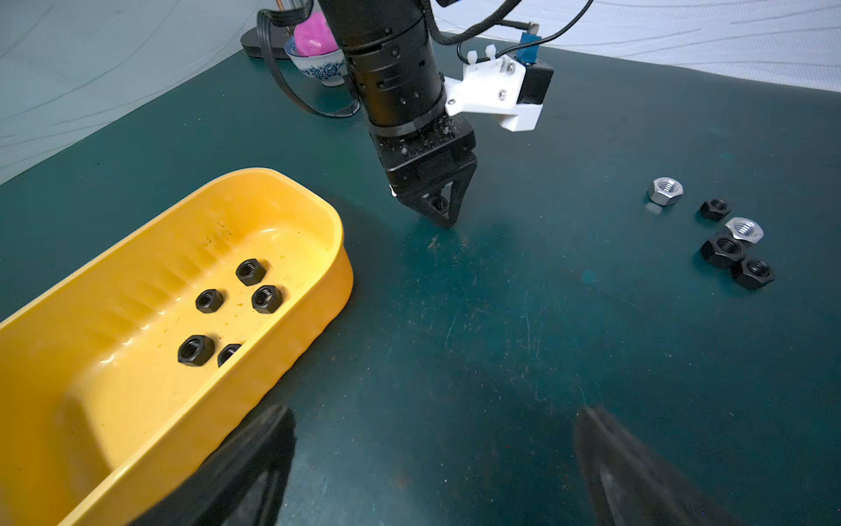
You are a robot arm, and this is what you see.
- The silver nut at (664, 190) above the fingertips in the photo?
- Yes
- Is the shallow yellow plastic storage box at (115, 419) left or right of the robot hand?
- Left
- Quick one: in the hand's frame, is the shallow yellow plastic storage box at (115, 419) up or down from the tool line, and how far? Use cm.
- 11.1 centimeters down
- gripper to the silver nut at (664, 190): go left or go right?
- Right
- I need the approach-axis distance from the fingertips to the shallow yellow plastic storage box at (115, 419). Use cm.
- 8.2 centimeters
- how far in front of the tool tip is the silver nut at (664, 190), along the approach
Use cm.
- 22.9 centimeters
